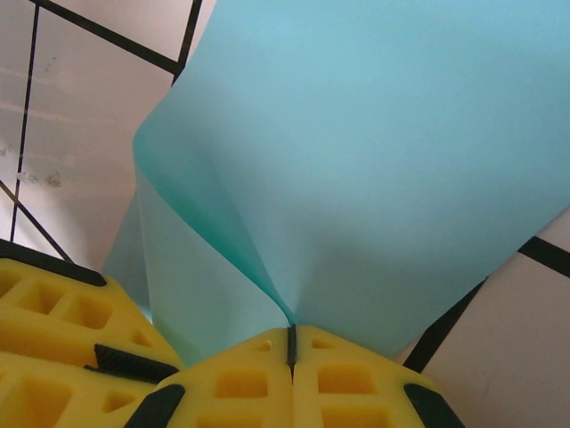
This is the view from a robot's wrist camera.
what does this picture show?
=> Yellow gripper fingers pinching a folded light blue sheet over a pale surface with dark lines.
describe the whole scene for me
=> A large light blue sheet, probably paper, fills most of the view and is creased where the yellow gripper fingers pinch it at the bottom. The fingers have square-ish hollows and black parts. Underneath is a pale surface crossed by dark lines, with a few smudges on the left.
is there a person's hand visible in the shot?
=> No, no hand visible.
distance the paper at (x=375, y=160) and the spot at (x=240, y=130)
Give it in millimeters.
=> 40 mm
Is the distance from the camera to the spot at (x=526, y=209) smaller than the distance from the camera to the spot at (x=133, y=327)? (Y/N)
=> Y
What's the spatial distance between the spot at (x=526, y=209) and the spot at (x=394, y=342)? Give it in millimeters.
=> 40 mm
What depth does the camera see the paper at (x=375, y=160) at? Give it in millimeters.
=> 80 mm
